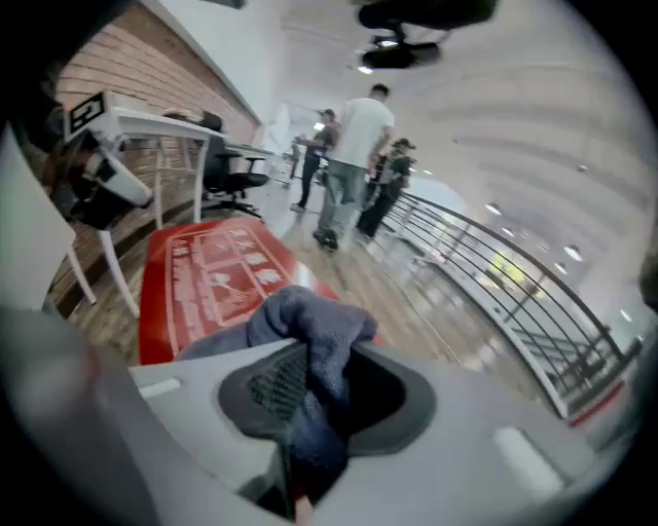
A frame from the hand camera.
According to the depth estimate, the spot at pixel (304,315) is 0.10 m from the camera.
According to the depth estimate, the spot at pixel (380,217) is 2.26 m from the camera.
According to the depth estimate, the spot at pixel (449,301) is 1.53 m from the camera.
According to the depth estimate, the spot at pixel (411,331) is 0.95 m from the camera.
